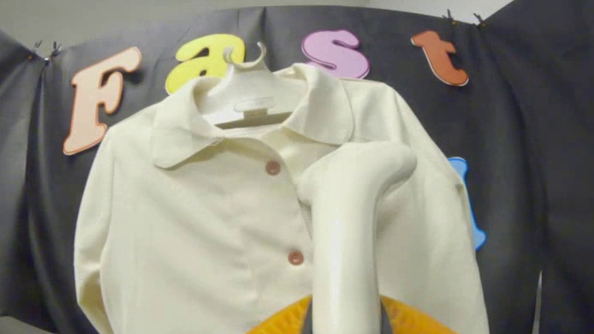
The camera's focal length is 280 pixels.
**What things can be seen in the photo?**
A cream shirt on a white hanger, colourful letters on a dark backdrop, a smooth white object in front of the shirt, and orange-yellow parts at the bottom edge.

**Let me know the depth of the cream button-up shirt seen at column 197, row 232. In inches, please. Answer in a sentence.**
The cream button-up shirt seen at column 197, row 232 sits about 9.8 inches away.

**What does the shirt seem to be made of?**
It seems to be made of woven fabric.

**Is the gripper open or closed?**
It's hard to tell, because only the tops of the orange-yellow parts show at the bottom edge and a white object hides the space between them.

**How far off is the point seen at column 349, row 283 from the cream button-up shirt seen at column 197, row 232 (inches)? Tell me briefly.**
approx 7.2 inches

